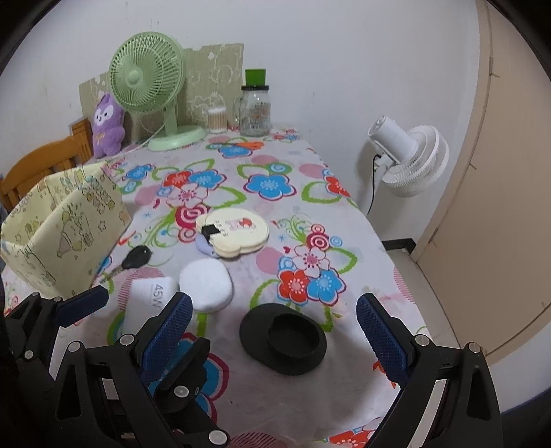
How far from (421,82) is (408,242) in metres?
0.98

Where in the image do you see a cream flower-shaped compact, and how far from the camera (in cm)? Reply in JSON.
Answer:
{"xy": [234, 234], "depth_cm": 21.8}

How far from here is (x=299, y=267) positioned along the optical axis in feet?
0.70

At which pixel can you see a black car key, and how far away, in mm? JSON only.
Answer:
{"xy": [136, 259], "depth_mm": 203}

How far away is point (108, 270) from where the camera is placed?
7.55 inches

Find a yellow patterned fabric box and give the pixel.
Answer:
(65,227)

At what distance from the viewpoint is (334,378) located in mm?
132

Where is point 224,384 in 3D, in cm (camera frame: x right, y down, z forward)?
(-3.7, 11.0, 12.7)

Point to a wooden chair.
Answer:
[41, 162]

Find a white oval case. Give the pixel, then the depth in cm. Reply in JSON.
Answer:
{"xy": [206, 286], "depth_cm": 17.2}

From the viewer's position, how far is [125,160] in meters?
0.43

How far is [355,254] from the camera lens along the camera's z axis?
0.23 m

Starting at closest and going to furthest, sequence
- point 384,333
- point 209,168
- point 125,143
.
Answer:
point 384,333
point 209,168
point 125,143

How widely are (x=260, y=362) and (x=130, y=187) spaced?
367 mm

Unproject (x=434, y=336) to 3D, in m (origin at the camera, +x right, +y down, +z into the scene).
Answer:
(0.867, 0.540, 0.804)

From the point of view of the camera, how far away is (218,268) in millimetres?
185

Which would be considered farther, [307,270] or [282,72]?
[282,72]

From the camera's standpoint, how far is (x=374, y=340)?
0.277ft

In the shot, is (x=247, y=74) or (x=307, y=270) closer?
(x=307, y=270)

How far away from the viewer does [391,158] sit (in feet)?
1.92

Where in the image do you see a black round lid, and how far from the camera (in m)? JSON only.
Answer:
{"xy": [283, 339], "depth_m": 0.145}

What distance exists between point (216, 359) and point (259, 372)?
3.5 cm

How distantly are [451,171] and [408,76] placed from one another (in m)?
0.59
